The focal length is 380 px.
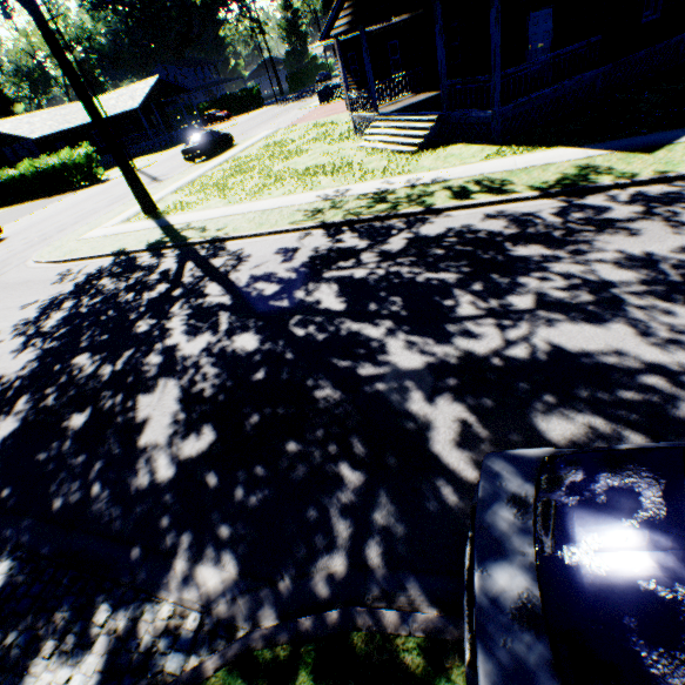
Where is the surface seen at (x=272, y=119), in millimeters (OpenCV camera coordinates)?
(-7424, -23639, 39611)

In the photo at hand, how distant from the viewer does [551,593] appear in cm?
210

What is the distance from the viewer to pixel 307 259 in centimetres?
949

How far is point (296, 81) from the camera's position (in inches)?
2649

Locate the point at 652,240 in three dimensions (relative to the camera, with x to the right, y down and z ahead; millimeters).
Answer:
(5395, -1782, 6419)

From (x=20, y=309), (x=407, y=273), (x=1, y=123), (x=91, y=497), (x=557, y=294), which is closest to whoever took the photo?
(x=91, y=497)

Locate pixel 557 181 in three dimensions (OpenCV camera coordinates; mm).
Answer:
(5264, -3945, 9056)

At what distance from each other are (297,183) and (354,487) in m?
14.1

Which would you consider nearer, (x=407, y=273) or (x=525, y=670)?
(x=525, y=670)

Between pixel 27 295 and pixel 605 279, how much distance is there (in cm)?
1653

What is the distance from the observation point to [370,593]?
3.41 metres

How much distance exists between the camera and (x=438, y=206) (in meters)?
9.73

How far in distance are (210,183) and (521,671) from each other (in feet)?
74.1

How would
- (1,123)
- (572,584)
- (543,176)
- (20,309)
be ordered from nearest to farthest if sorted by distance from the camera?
(572,584)
(543,176)
(20,309)
(1,123)

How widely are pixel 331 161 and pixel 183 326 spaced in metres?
12.4

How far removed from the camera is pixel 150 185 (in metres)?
25.3

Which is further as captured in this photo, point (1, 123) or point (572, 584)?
point (1, 123)

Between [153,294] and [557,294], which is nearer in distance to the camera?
[557,294]

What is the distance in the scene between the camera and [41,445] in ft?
20.7

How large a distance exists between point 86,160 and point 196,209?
24.3 metres

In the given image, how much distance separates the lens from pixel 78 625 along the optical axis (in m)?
3.86

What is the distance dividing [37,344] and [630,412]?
12.1 meters

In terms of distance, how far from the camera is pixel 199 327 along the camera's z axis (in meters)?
8.12
